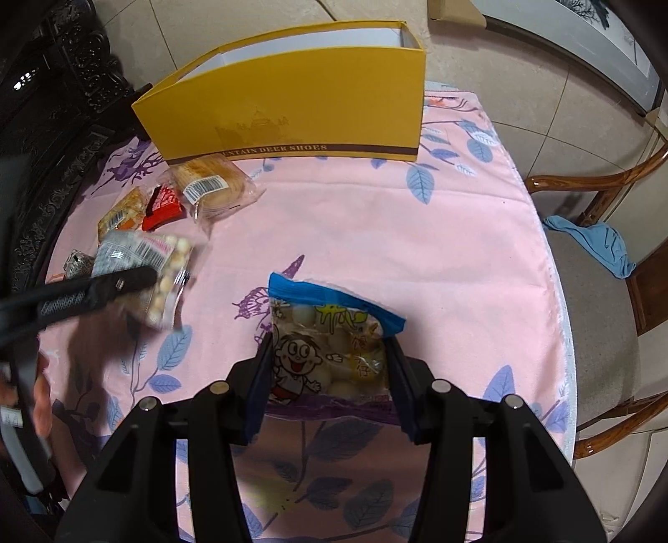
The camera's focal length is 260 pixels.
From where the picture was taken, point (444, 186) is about 8.2 inches away.
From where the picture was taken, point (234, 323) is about 6.9 inches away.
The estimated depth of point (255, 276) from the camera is 7.5 inches.
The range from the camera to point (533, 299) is 5.9 inches.
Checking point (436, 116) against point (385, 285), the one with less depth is point (385, 285).
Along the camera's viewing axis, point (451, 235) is 7.4 inches out.
